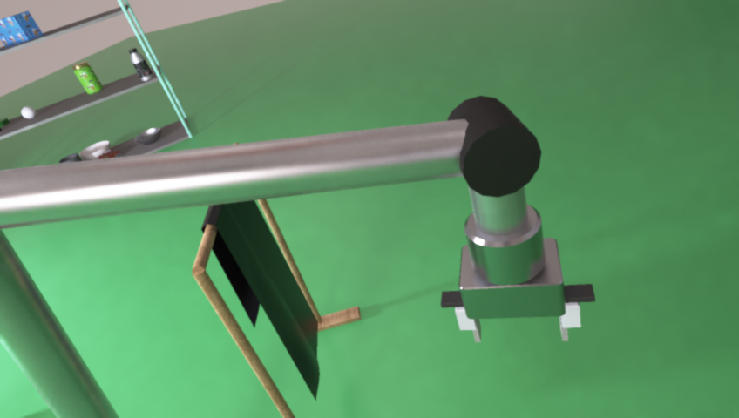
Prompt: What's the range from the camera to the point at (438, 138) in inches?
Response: 12.8

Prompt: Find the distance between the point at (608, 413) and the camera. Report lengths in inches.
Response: 25.2

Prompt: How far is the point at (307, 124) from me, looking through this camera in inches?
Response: 71.9

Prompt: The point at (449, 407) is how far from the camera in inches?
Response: 27.9

